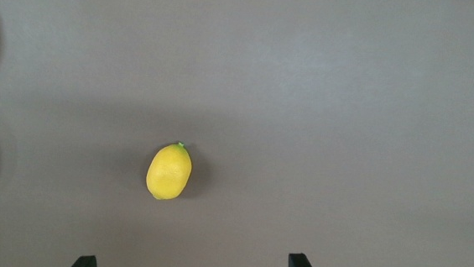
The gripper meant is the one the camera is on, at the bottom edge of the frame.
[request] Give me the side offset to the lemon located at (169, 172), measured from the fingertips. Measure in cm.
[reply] 5.3 left
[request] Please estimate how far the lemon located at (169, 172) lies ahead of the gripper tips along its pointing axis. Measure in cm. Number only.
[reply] 30.8
